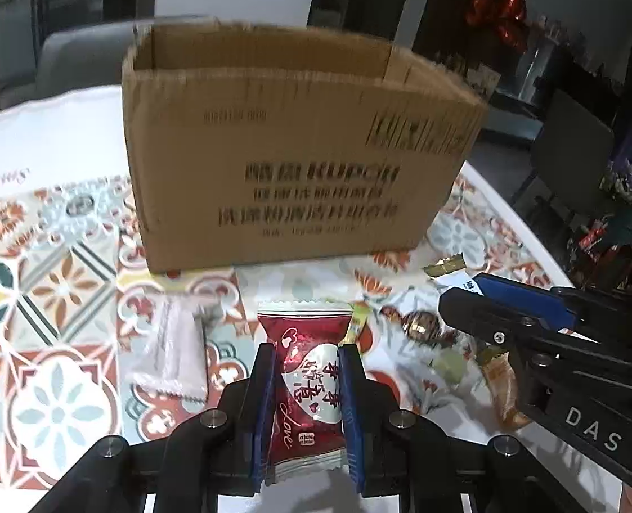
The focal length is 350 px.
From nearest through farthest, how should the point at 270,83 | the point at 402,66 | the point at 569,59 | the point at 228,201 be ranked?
the point at 270,83 → the point at 228,201 → the point at 402,66 → the point at 569,59

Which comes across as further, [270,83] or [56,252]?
[56,252]

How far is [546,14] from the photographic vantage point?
1.931 metres

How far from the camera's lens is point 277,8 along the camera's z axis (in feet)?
3.475

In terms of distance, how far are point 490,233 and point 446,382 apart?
0.212m

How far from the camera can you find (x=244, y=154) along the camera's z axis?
180 mm

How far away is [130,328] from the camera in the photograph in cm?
20.2

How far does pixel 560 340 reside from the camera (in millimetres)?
95

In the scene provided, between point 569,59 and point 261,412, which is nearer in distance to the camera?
point 261,412

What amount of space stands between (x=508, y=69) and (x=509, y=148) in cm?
71.9

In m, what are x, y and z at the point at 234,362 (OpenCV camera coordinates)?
(-0.050, 0.066, 0.204)

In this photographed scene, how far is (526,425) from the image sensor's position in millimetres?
205

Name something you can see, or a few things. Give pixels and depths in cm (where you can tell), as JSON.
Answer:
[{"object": "patterned tile-print cloth", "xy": [2, 312]}, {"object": "red candy", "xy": [309, 379], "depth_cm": 10.9}]

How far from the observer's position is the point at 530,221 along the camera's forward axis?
179.0 cm

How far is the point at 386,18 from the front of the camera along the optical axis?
7.577ft

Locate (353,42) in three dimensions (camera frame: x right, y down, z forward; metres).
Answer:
(0.035, -0.198, 0.275)

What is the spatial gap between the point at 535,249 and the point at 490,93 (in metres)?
2.450

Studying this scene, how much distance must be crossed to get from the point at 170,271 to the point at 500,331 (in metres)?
0.216
